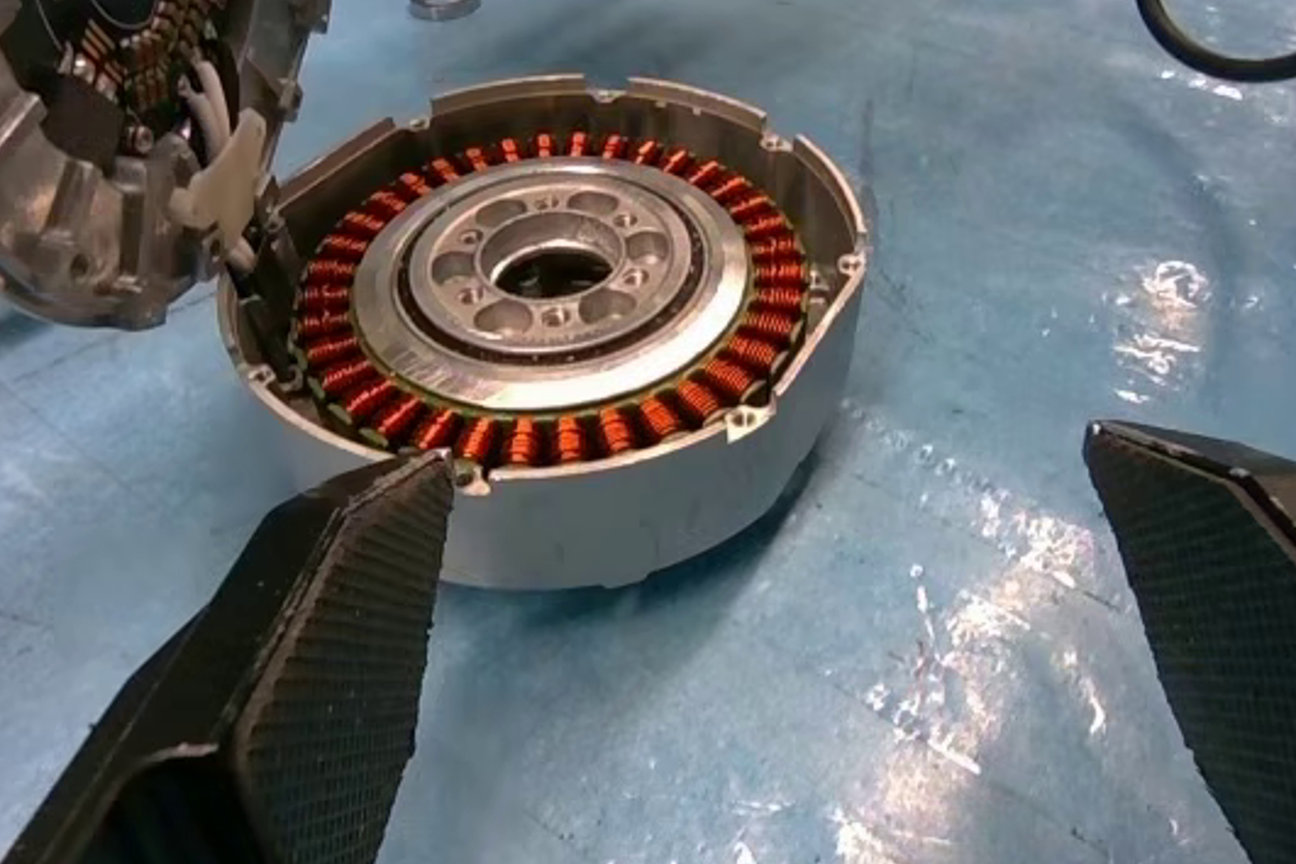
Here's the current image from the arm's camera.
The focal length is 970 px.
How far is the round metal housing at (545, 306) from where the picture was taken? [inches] 5.7
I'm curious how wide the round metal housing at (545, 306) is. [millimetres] 91
